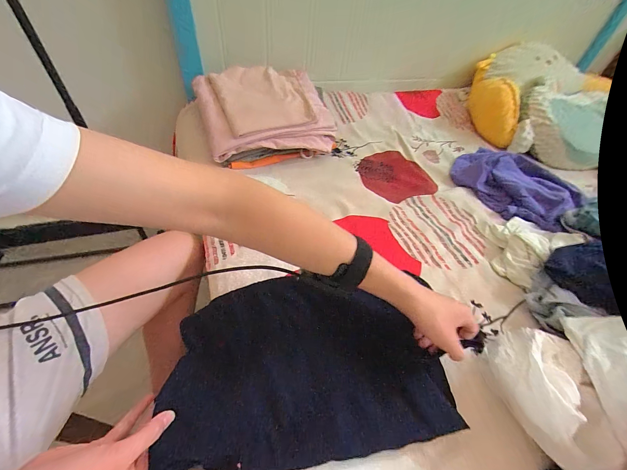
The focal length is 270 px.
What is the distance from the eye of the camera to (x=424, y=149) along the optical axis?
0.852 metres

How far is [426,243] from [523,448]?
35.3 cm

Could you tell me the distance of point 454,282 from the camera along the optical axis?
0.534 m

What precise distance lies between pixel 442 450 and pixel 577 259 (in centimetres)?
41.7

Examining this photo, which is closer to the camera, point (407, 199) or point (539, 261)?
point (539, 261)

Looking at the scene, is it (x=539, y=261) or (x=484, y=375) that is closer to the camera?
(x=484, y=375)

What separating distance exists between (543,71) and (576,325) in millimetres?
1010

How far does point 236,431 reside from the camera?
1.078 feet

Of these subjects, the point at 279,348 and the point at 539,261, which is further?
the point at 539,261

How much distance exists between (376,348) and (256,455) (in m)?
0.195

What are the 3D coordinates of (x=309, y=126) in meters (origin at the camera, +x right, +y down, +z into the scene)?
(-0.009, -0.282, 0.708)

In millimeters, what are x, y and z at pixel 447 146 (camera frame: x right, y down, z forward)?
(430, -284, 876)

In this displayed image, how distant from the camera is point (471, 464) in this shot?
0.348 metres

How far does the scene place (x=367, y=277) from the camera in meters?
0.318

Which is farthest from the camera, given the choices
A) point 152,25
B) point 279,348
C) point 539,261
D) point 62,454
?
point 152,25

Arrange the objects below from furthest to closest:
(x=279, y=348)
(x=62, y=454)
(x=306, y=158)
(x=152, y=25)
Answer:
(x=152, y=25) → (x=306, y=158) → (x=279, y=348) → (x=62, y=454)

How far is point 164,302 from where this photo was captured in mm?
547

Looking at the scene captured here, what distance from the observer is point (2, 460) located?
1.058 ft

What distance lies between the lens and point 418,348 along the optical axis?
1.262ft

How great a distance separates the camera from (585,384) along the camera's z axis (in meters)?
0.369

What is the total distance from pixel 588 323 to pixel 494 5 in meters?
1.186

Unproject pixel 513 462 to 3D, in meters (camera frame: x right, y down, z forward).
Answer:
(0.256, 0.292, 0.350)

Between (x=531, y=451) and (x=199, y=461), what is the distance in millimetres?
416
